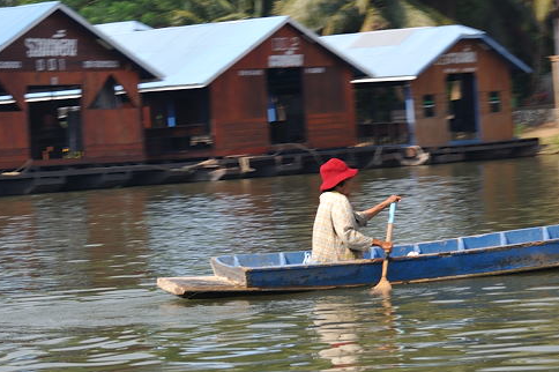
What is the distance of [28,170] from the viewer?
133ft

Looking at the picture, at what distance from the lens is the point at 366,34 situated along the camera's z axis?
2050 inches

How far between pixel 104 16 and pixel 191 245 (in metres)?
39.8

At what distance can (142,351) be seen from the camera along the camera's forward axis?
11.8 meters

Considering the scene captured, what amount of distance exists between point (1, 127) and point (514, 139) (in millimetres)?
17864

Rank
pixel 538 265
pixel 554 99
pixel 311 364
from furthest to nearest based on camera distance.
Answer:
pixel 554 99 → pixel 538 265 → pixel 311 364

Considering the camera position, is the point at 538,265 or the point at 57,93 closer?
the point at 538,265

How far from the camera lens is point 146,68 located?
43.4 m

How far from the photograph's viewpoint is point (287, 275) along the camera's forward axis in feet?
46.4

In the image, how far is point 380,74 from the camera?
4848 centimetres

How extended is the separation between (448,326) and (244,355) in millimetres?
1720

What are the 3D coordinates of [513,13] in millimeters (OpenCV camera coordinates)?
(9131, -6743, 60243)

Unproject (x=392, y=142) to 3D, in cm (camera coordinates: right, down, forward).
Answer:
(366, -141, 5029)

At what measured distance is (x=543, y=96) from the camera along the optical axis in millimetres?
60387

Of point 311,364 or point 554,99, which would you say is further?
point 554,99

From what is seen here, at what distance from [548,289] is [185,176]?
3011 centimetres

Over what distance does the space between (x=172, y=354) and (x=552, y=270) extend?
4.56 m

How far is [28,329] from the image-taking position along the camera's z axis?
13.5 meters

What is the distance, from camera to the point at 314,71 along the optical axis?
47.7 metres

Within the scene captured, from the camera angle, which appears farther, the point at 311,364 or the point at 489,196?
the point at 489,196

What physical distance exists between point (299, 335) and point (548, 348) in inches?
91.6

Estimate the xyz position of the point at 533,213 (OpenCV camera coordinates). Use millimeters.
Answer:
(3882, 415, 23590)

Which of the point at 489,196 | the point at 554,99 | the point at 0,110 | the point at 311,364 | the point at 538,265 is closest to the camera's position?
the point at 311,364
